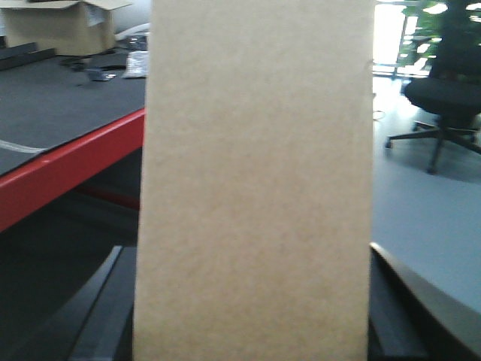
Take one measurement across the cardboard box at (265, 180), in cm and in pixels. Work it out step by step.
True size ≈ 4.9 cm
Edge pixels: (142, 177), (371, 183)
Size in pixels = √((371 − 142)² + (183 − 177)²) = 229 px
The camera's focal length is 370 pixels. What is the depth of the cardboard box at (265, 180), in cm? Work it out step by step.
Distance from the camera = focal length × true size / size in pixels = 370 × 4.9 / 229 = 7.9 cm
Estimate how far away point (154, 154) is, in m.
0.081
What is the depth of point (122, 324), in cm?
7.6
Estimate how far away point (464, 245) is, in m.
1.764
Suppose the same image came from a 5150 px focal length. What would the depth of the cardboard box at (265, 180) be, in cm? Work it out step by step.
Distance from the camera = focal length × true size / size in pixels = 5150 × 4.9 / 229 = 110.2 cm
